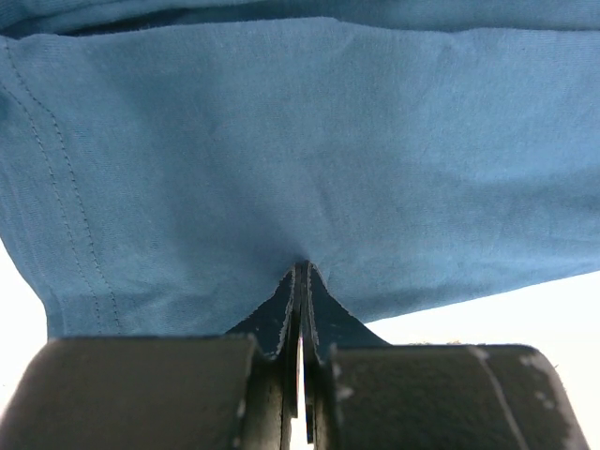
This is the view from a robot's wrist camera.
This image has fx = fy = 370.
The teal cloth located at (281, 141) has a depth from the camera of 12.6 centimetres.
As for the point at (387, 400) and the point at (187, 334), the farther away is the point at (187, 334).
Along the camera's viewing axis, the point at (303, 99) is 12.1 centimetres out.
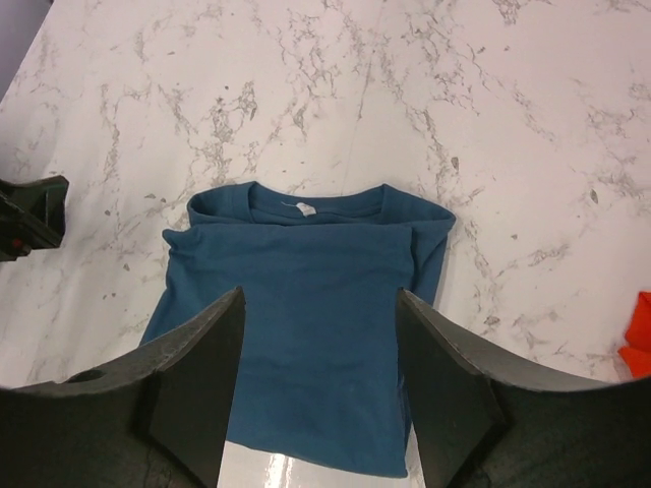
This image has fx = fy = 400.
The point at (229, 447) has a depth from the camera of 36.7 centimetres.
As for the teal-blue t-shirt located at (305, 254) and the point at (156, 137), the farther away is the point at (156, 137).
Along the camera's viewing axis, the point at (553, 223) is 36.3 centimetres out.
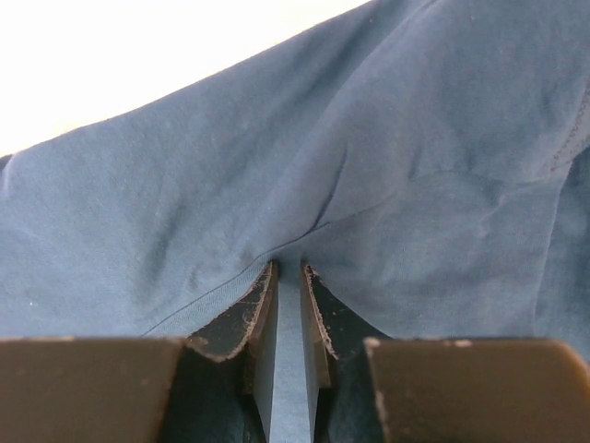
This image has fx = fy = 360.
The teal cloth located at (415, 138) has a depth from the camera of 12.8 centimetres.
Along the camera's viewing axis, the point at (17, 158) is 14.9 centimetres out.
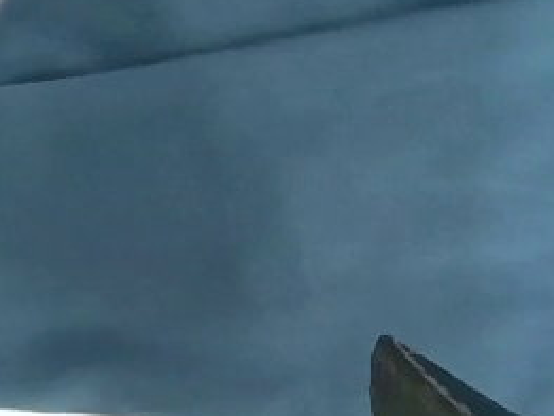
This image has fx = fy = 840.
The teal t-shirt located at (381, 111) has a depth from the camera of 17.1 centimetres.
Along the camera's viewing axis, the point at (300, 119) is 16.8 centimetres out.
